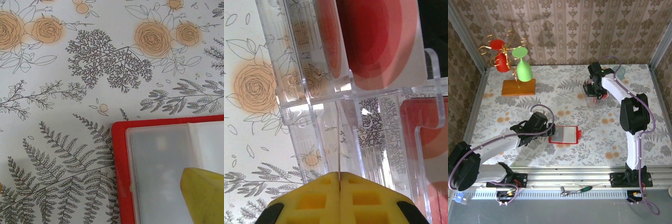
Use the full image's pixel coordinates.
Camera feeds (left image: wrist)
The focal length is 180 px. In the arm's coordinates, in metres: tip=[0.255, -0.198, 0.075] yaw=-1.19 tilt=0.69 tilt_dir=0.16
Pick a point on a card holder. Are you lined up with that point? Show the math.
Card holder: at (119, 177)
Where the gripper would land if it went straight down: (76, 168)
Error right in the picture ≈ 0.034 m
Error up in the picture ≈ -0.007 m
Picture right, in the arm's axes = (cos(yaw), sin(yaw)) = (cos(-1.19), sin(-1.19)) = (0.372, -0.928)
Picture up, in the arm's axes = (-sin(yaw), cos(yaw)) = (0.928, 0.372)
Move = error right · picture right + error up · picture up = 0.034 · (0.372, -0.928) + (-0.007) · (0.928, 0.372) = (0.006, -0.034) m
New position = tip + move = (0.255, -0.198) + (0.006, -0.034) = (0.261, -0.232) m
Length of the move = √(0.006² + (-0.034)²) = 0.035 m
Lined up (within 0.02 m)? 0.035 ≥ 0.02, so no
